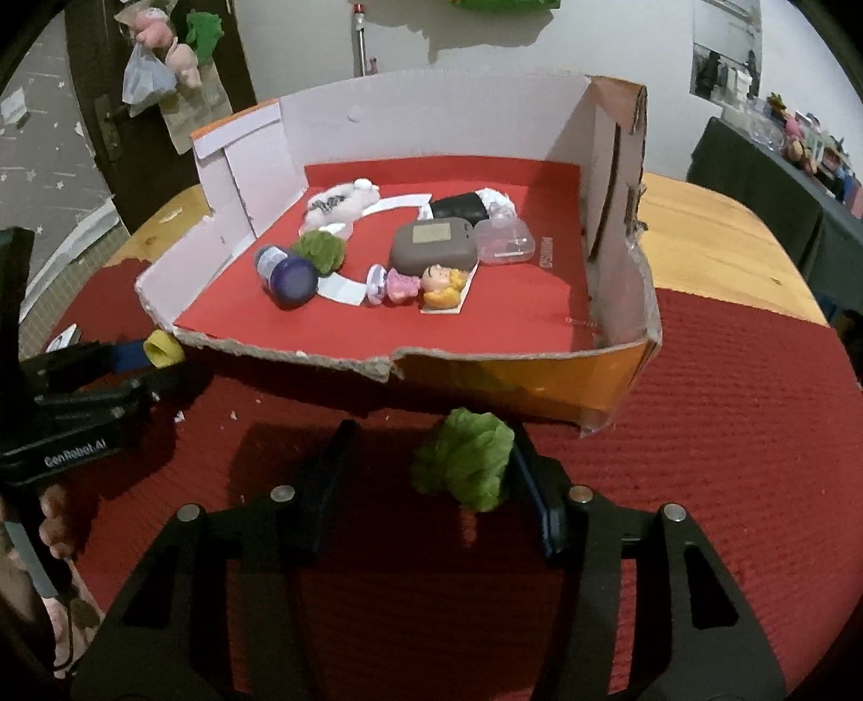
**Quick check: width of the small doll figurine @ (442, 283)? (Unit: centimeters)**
1.9 centimeters

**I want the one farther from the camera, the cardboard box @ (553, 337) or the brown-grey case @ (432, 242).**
the brown-grey case

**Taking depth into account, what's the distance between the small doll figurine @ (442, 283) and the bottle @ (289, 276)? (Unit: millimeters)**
82 millimeters

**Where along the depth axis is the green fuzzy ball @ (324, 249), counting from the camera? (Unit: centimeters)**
18.5 centimeters

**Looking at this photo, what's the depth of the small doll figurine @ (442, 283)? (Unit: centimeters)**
15.4 centimeters

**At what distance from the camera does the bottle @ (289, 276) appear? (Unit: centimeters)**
16.4 centimeters

